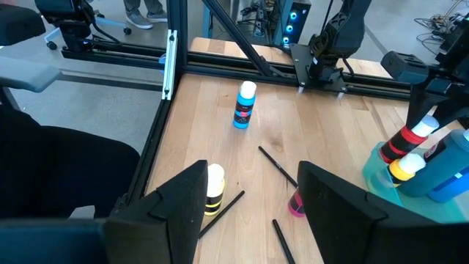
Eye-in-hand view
Q1. Is the white cap near (425, 126) left or right of the robot hand?
A1. From what I can see, right.

Q2. if the hand moves 4in straight ahead, does it still fall short of the white cap near (425, 126)
A2. Yes.

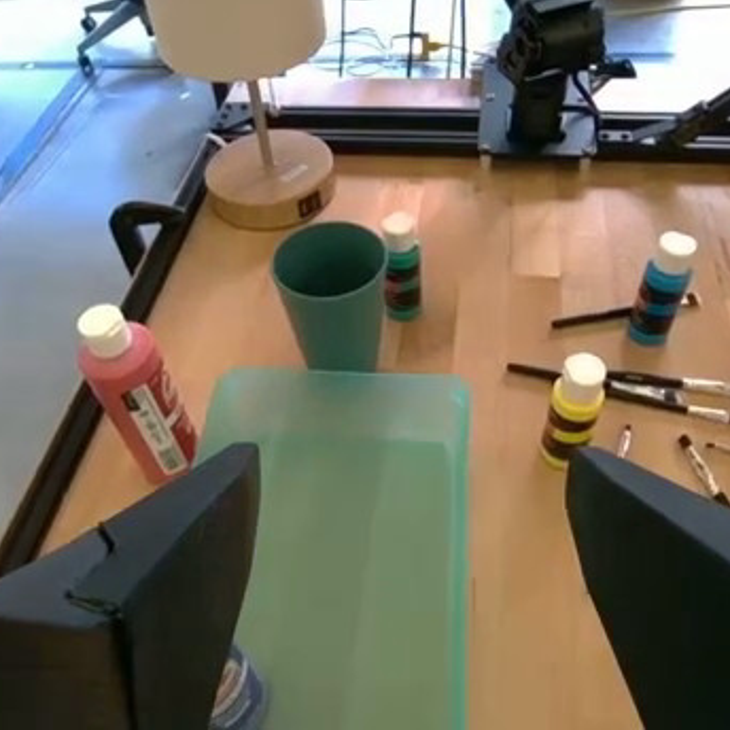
Q3. Is the tray near (342, 495) left or right of the robot hand?
A3. From what I can see, left.

Q4. if the hand moves 20in straight ahead, does it still fall short of the tray near (342, 495)
A4. No.

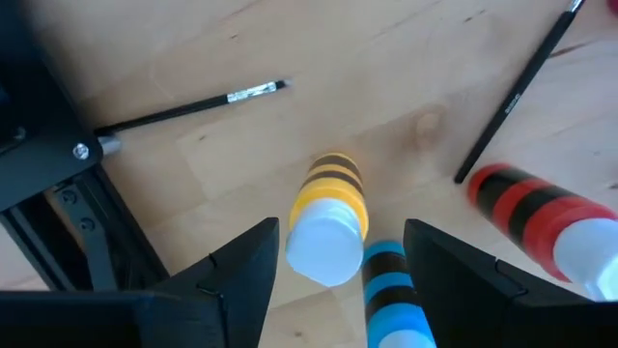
Q5. Is the red-striped bottle near (541, 217) left or right of the robot hand?
A5. From what I can see, right.

Q6. if the hand moves 0.56in straight ahead, does it still fall short of the blue-striped bottle near (392, 289)
A6. Yes.

